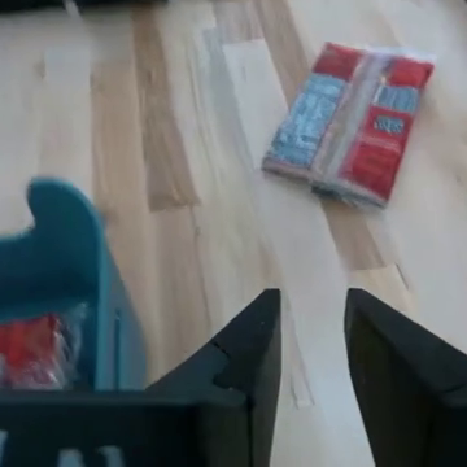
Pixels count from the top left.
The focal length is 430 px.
> Please tell me the depth of the bag seen at (x=349, y=117) as seen from the camera. I need it in centimeters. Just the number.
36.3
> Width of the bag seen at (x=349, y=117) please. I need it in centimeters. Just the number.
10.3
